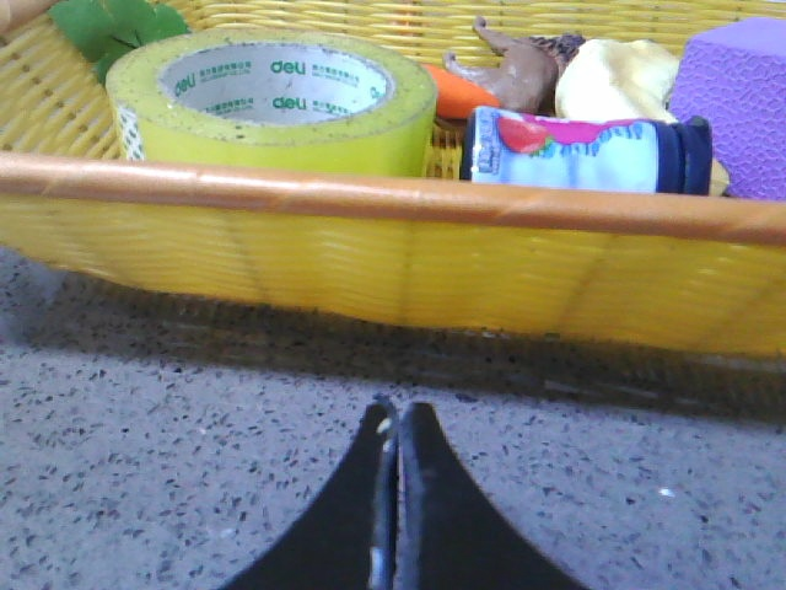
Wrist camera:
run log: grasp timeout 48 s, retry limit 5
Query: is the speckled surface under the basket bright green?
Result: No, it's grey.
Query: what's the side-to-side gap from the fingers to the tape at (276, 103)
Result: Left: 2.0 inches
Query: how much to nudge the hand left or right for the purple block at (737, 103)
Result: Right: 5.5 inches
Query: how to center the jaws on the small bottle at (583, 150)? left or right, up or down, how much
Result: Right: 2.4 inches and up: 1.6 inches
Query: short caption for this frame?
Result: Gripper facing a basket of mixed items
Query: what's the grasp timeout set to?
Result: 48 s
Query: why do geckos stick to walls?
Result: Their toe pads are covered in tiny hairs that cling to surfaces.
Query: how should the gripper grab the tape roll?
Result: Pinch the ring wall, one finger inside.
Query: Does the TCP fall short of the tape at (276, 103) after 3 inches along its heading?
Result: Yes
